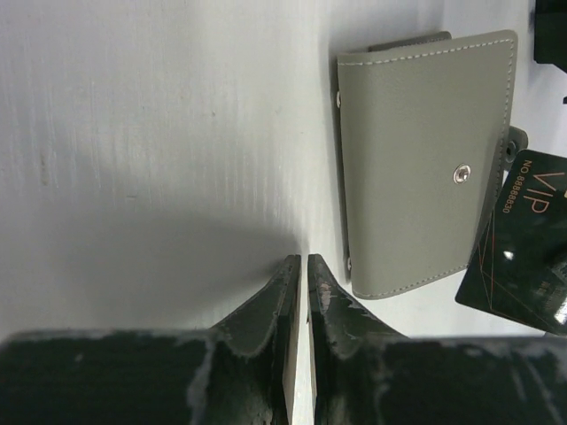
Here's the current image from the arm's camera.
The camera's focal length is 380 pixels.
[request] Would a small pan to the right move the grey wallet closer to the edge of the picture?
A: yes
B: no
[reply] B
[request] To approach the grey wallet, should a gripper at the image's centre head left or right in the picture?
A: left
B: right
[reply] B
